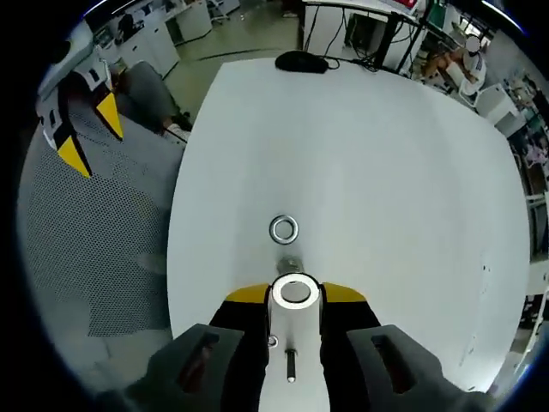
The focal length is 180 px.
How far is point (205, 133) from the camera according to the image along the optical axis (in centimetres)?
26.8

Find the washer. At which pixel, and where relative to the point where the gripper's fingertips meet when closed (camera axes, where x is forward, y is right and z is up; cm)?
(295, 292), offset (7.6, -0.2, -5.1)

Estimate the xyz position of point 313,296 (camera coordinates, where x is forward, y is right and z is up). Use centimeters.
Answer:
(11.7, 1.9, -6.5)

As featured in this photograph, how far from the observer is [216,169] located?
0.249m

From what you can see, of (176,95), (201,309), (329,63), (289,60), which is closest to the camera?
(201,309)

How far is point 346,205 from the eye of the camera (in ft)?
0.767

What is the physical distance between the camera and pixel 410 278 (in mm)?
204

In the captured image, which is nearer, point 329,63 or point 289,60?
point 289,60

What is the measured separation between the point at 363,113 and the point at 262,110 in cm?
18.1

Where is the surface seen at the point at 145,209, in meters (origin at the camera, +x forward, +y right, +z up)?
(0.226, -0.230, -0.007)

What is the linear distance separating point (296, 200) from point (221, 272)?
0.136m

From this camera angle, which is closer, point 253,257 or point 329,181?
point 253,257

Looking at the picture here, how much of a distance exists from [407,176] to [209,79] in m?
1.979

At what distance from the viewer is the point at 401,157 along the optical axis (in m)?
0.254

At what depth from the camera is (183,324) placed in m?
0.188

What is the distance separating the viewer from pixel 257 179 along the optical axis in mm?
244

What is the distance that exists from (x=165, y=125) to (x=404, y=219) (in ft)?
3.162

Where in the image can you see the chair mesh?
(94,249)

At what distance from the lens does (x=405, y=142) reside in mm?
263
